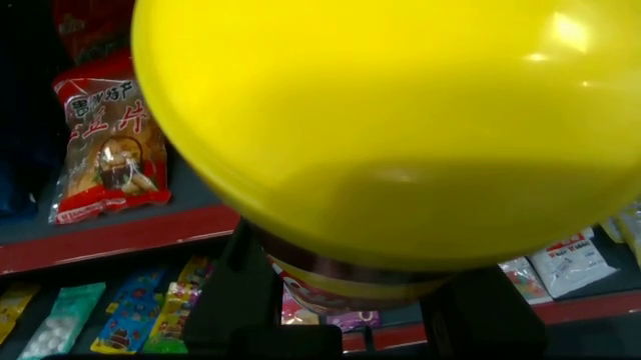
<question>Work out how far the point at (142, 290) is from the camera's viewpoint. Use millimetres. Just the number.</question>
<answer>821</answer>
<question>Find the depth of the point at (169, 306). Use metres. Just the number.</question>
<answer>0.773</answer>
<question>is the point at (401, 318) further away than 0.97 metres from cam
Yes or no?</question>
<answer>no</answer>
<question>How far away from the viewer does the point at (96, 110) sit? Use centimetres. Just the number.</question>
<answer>47.7</answer>
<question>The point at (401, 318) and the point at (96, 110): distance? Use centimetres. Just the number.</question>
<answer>64.5</answer>
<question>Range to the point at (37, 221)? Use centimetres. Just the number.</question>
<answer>48.3</answer>
